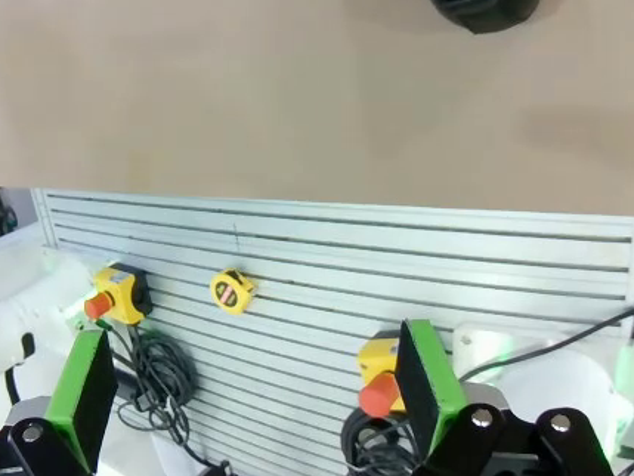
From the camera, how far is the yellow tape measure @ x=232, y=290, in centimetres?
72.3
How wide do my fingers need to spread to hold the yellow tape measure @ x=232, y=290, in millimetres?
60
